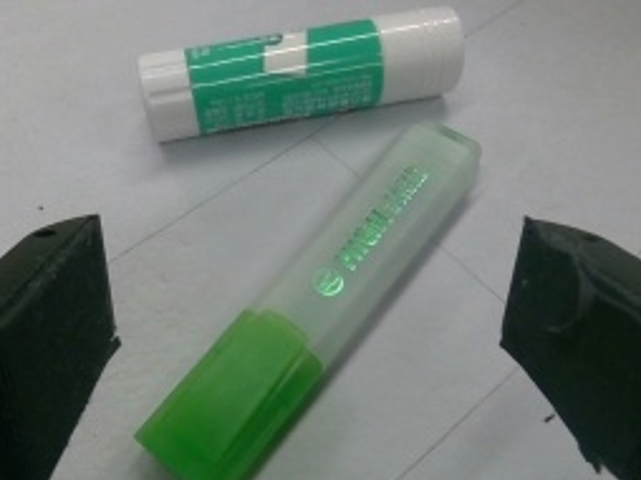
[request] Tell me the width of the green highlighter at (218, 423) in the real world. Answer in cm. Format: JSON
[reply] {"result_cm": 2.3}
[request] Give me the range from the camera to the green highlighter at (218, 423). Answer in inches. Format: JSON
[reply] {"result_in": 4.6}
